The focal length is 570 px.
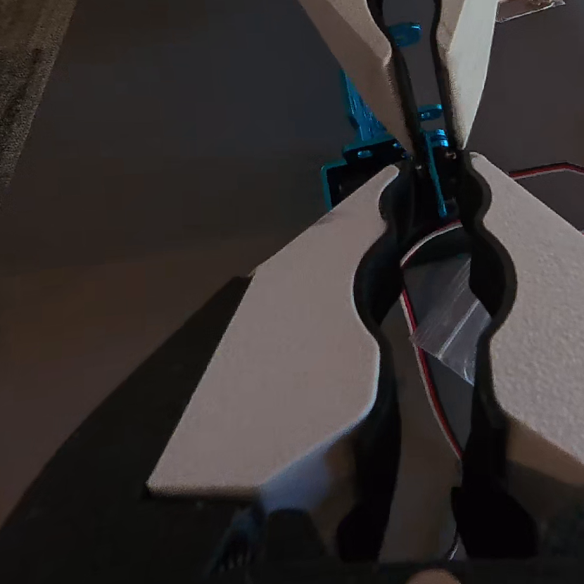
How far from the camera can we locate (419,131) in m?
0.137

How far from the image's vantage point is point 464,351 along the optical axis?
0.155 metres

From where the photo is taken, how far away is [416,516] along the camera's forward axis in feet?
0.528

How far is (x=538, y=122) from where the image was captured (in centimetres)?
20.7

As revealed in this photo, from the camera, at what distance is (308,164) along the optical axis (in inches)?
8.50

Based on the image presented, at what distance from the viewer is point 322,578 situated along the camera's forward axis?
58 mm

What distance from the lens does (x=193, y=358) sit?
0.290 ft

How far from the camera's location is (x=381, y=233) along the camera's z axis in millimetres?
103

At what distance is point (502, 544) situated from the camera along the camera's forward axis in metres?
0.153
